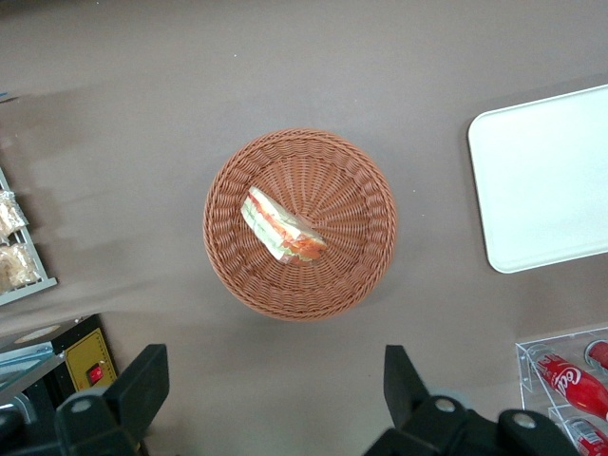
The round brown wicker basket seen at column 228, row 256 is on the left or the right of the end effector?
left

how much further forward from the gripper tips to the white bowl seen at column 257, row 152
white bowl not found

Where in the image can you see a sandwich?
column 281, row 228

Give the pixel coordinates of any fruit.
no fruit in this image

